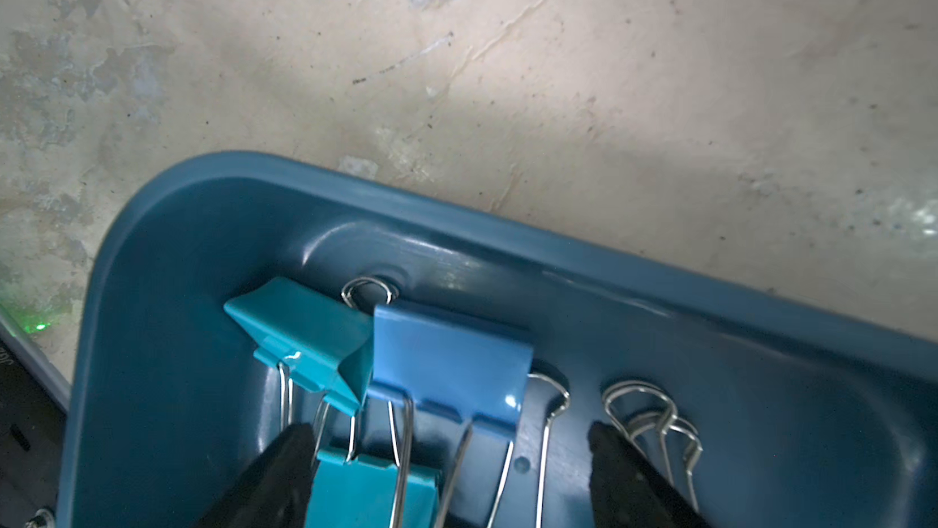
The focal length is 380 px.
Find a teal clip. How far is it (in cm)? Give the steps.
Pixel: (311, 333)
Edge pixels: (242, 295), (371, 373)
Size in pixels = sqrt((371 - 242)^2 + (373 - 295)^2) = 151 px
Real size: about 5.3 cm
Distance from the camera = focal length * real size / size in pixels = 380 * 5.3 / 151 = 13.3 cm
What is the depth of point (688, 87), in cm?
12.2
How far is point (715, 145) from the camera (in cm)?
12.2
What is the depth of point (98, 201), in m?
0.18
